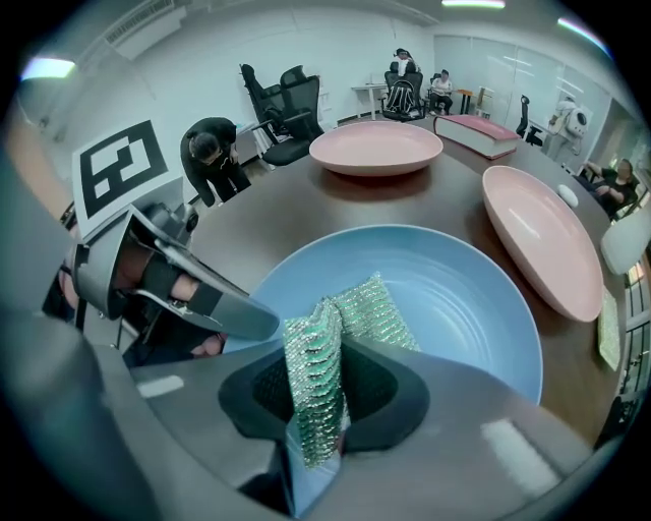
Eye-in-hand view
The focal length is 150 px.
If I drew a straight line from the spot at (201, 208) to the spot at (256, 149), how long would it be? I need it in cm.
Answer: Going straight from the spot at (201, 208) to the spot at (256, 149) covers 143.4cm.
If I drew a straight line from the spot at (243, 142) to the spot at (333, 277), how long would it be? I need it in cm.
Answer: Going straight from the spot at (243, 142) to the spot at (333, 277) covers 323.3cm.
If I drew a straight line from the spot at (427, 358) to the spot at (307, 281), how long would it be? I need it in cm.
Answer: Going straight from the spot at (427, 358) to the spot at (307, 281) covers 10.5cm.
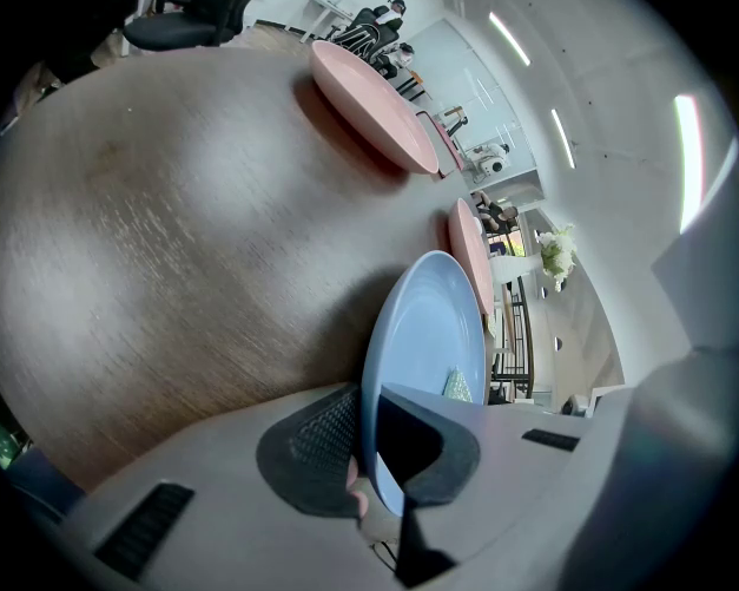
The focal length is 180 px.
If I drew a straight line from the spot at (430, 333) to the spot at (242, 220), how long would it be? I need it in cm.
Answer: Going straight from the spot at (430, 333) to the spot at (242, 220) covers 17.1cm.
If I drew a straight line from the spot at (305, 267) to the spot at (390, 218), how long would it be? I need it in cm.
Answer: Going straight from the spot at (305, 267) to the spot at (390, 218) covers 11.2cm.
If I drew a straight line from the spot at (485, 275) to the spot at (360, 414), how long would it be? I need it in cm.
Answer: Going straight from the spot at (485, 275) to the spot at (360, 414) covers 44.7cm.
